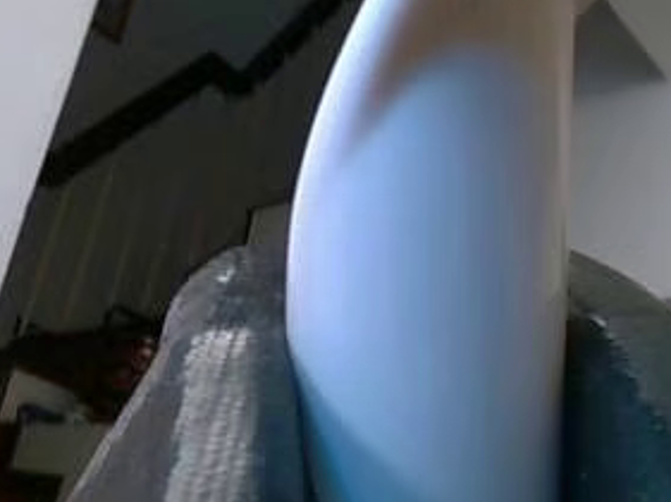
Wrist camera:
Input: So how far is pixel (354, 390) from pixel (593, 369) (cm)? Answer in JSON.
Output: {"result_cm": 1.7}
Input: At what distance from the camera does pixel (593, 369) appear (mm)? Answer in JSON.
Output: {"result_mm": 68}
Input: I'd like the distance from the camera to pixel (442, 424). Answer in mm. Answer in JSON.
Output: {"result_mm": 69}
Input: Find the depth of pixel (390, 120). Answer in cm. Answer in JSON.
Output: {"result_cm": 6.6}
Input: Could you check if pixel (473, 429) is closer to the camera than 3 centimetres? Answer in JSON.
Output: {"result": false}
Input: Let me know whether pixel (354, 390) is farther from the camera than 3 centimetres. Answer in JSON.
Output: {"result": true}
